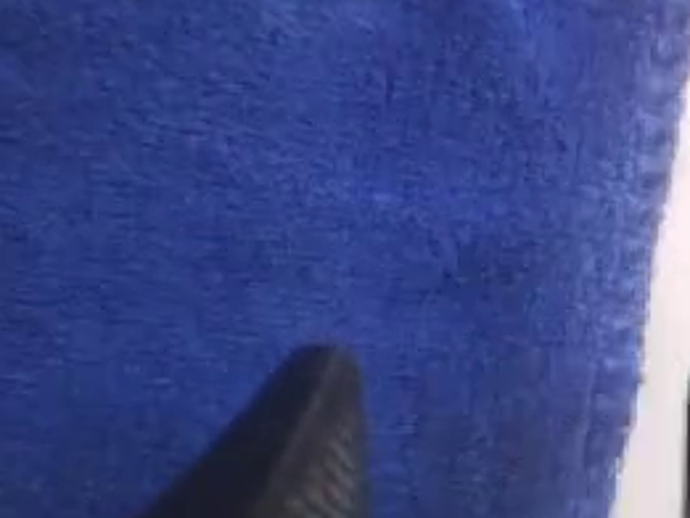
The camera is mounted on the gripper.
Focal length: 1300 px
Operator: I need to know if the point at (323, 307) is closer than 10 cm to the camera.
Robot: Nope.
Operator: How far off is the point at (260, 265) from whoever took this picture in centimeters? Roughly is fine. Answer in a sentence.
Robot: The depth is 15 cm.
Operator: the depth at the point at (432, 33) in centimeters? Roughly is fine. Answer in a sentence.
Robot: Its depth is about 14 cm.
Operator: Please tell me the depth of the point at (59, 149) as seen from the camera. [centimeters] Roughly is fine. Answer in a sentence.
Robot: I'd estimate 15 cm.
Operator: What's the as-the-crow-flies distance from the point at (59, 149) to the point at (323, 307) in centimeters? Roughly is fine. Answer in a sentence.
Robot: That's roughly 3 cm.
Operator: Guess how far the point at (654, 136) is from the lens. [centimeters] Roughly is fine. Tell me briefly.
Robot: 14 cm, roughly.
